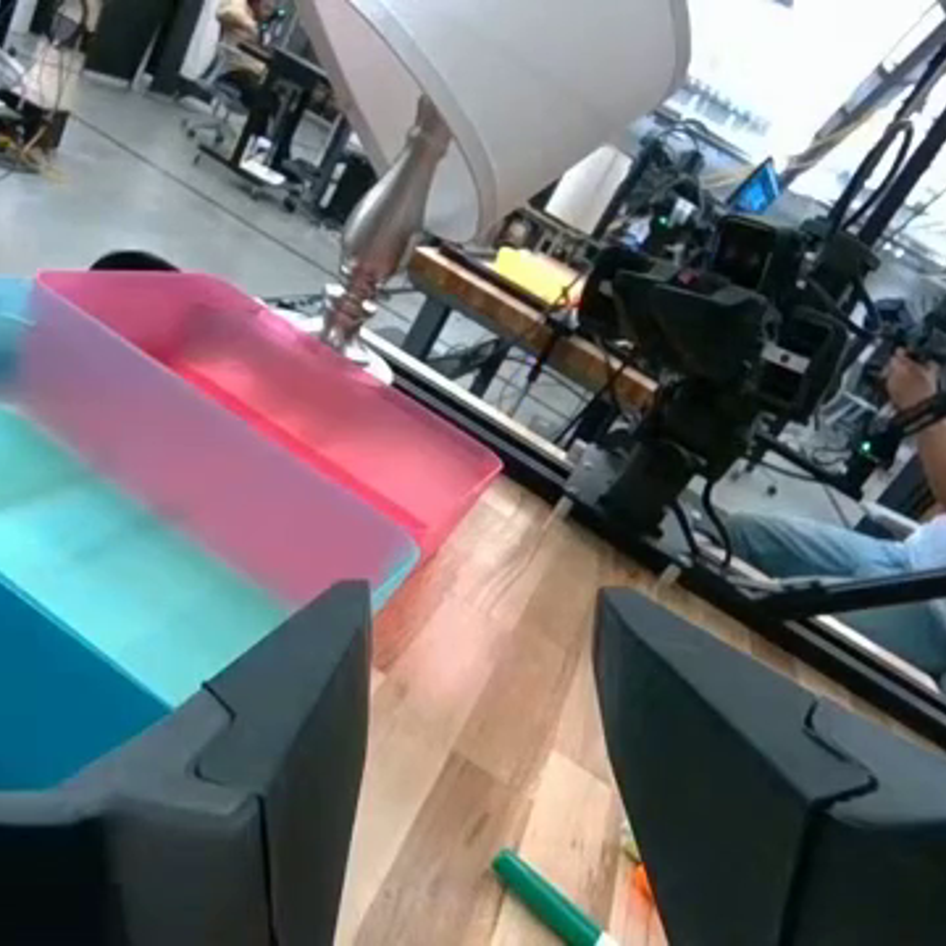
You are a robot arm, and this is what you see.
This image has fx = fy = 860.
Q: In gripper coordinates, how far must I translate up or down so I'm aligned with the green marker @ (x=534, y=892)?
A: down by 20.3 centimetres
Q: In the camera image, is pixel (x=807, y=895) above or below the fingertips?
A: below
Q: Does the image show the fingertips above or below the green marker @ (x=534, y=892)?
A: above
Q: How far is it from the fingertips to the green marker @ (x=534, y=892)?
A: 25.7 centimetres
